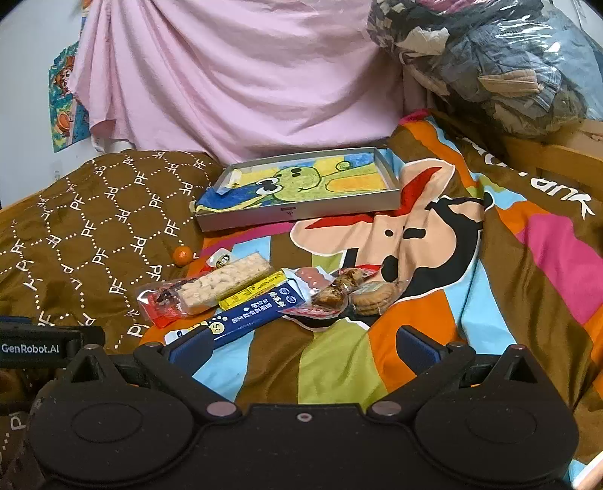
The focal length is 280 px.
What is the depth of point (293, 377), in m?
0.239
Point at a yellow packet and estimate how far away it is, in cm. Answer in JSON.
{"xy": [253, 292], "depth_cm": 35.0}
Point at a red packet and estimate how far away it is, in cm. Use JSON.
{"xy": [160, 303], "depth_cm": 33.7}
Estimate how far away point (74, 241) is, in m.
0.372
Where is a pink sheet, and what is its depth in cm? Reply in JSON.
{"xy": [234, 75], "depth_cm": 59.3}
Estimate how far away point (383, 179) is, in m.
0.535
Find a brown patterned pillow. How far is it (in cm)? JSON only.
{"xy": [94, 226], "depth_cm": 40.7}
